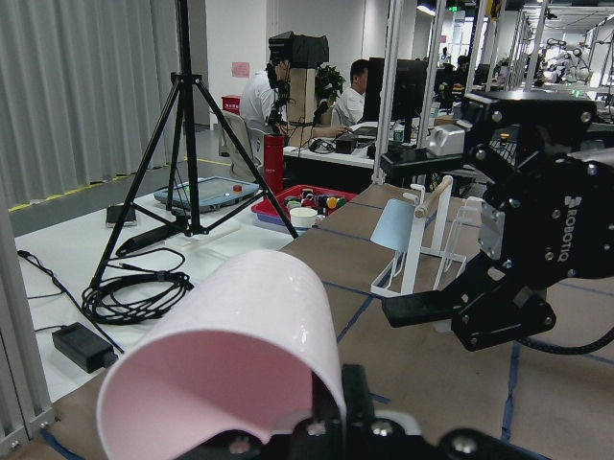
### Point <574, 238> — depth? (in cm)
approximately 24.0 cm

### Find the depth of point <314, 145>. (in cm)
approximately 226.8 cm

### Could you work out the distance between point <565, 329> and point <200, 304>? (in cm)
approximately 74.6 cm

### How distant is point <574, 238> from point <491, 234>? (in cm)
approximately 4.3 cm

